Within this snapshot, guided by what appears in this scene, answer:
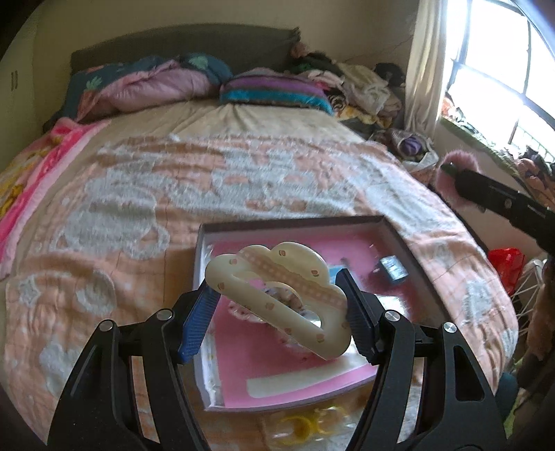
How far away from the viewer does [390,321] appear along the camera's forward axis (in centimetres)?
6.8

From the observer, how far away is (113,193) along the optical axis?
338 mm

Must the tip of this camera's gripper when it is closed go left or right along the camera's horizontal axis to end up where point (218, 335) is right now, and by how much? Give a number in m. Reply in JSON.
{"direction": "left", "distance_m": 0.063}

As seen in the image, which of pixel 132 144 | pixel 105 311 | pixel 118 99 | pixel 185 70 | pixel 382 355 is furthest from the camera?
pixel 185 70

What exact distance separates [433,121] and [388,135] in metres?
0.477

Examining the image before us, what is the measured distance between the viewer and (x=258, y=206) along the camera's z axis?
0.371 meters

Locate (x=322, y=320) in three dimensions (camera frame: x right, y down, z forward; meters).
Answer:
(0.020, 0.044, 0.086)

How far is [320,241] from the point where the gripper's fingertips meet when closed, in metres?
0.201

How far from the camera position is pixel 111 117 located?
0.774m

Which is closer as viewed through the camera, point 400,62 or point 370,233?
point 370,233

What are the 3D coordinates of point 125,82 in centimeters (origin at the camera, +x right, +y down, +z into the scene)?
(-75.6, -68.8, 68.9)

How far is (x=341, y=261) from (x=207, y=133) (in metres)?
0.551

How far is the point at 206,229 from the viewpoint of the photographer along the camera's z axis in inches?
10.98

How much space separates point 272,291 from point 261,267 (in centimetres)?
1.2

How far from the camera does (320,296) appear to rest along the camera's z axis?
0.095m

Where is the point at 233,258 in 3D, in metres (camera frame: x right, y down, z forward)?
(-0.021, 0.018, 0.101)

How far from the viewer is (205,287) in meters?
0.094

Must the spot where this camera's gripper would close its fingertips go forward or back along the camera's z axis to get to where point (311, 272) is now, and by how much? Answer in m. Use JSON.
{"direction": "back", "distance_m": 0.032}

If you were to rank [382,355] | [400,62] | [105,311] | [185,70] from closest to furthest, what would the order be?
[382,355] → [105,311] → [185,70] → [400,62]

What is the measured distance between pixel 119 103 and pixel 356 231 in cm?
119.1

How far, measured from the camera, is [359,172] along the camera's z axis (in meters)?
0.539

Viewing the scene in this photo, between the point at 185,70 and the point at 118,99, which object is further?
the point at 185,70

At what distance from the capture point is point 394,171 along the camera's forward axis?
593 mm

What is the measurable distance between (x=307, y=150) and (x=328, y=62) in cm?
149.4

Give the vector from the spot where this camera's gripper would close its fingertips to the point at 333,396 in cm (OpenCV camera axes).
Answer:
(4.9, 11.8, 0.3)

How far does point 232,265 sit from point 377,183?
51.6cm
